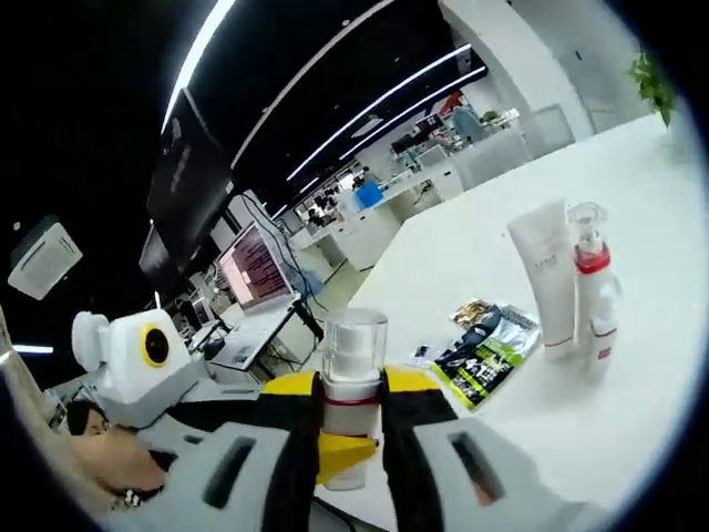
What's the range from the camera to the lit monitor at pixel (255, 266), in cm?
Close to 64.4 centimetres.
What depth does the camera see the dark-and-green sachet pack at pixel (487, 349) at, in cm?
I'd say 27.0 centimetres.
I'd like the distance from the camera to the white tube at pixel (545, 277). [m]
It's about 0.151 metres away.
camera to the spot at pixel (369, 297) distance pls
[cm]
Depth: 67.9 centimetres.
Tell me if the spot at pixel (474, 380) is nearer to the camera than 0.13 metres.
no
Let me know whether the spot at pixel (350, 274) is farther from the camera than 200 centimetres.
yes
